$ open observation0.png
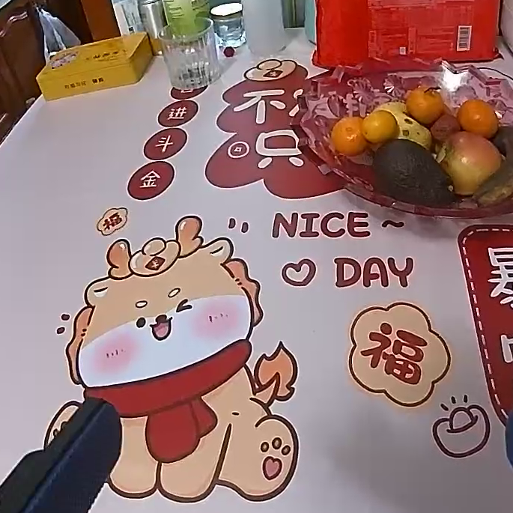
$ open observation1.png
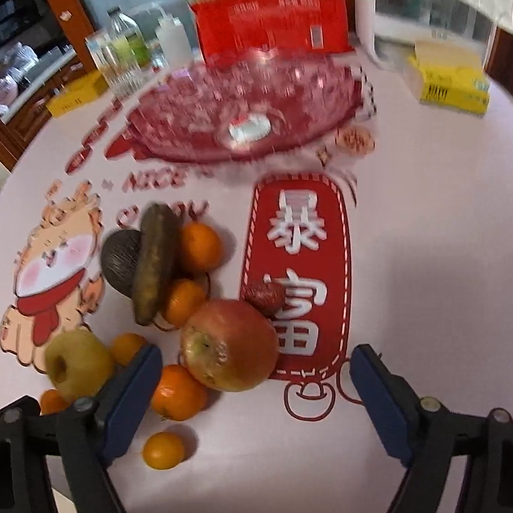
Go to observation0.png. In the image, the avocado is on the right.
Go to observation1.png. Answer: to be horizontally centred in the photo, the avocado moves right.
